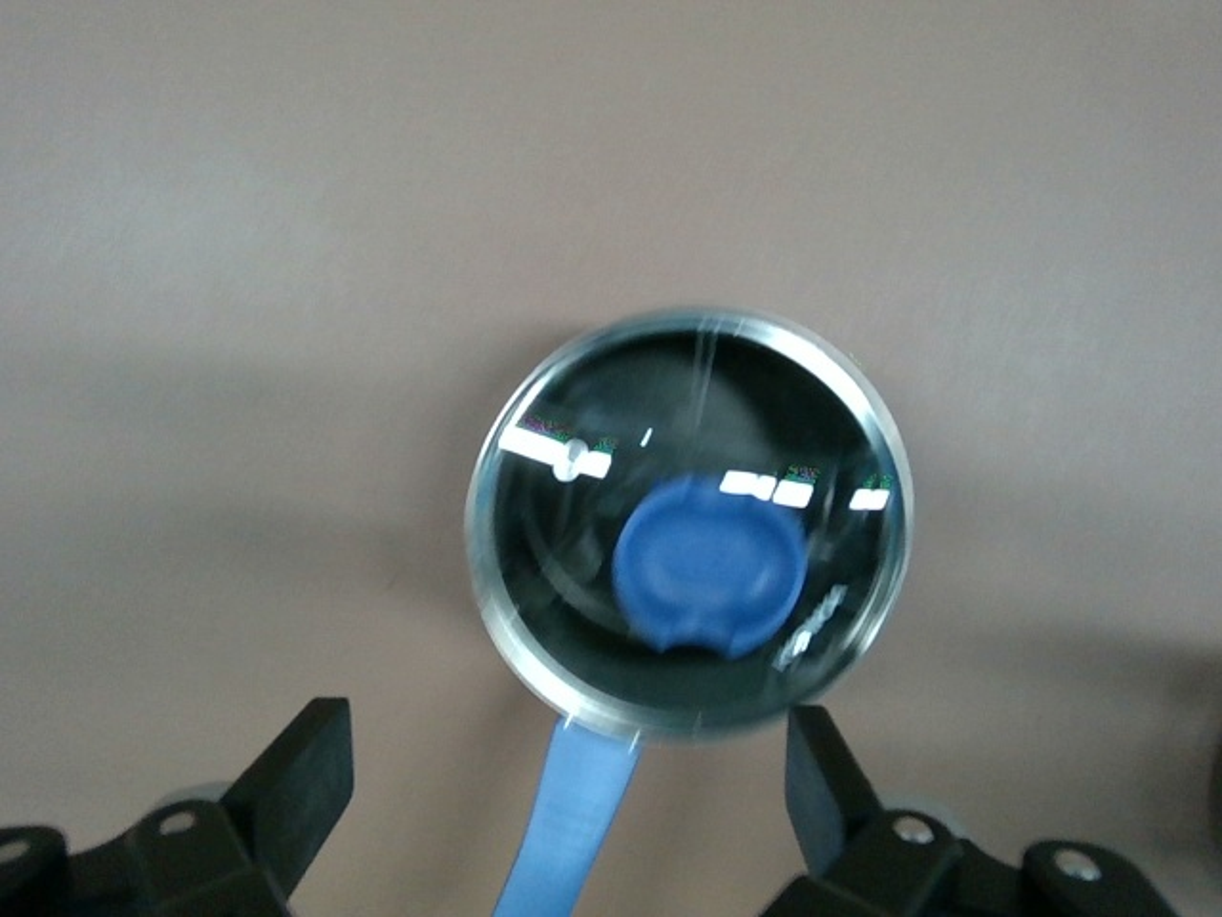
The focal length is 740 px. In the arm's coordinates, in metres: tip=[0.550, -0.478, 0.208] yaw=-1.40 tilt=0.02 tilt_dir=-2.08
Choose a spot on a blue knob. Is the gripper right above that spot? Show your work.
Blue knob: pixel (709, 572)
Going straight down, the gripper lands at: (587, 565)
Error right in the image ≈ 0.042 m
Error up in the image ≈ 0.020 m
Image right, in the arm's axes = (cos(yaw), sin(yaw)) = (cos(-1.40), sin(-1.40)) = (0.170, -0.985)
Image up, in the arm's axes = (-sin(yaw), cos(yaw)) = (0.985, 0.170)
Move = error right * image right + error up * image up = 0.042 * (0.170, -0.985) + 0.020 * (0.985, 0.170) = (0.027, -0.038) m
Goal = tip + move = (0.550, -0.478) + (0.027, -0.038) = (0.577, -0.516) m
Length of the move = sqrt(0.027^2 + (-0.038)^2) = 0.047 m
Lined up (within 0.02 m)? 0.047 >= 0.02, so no
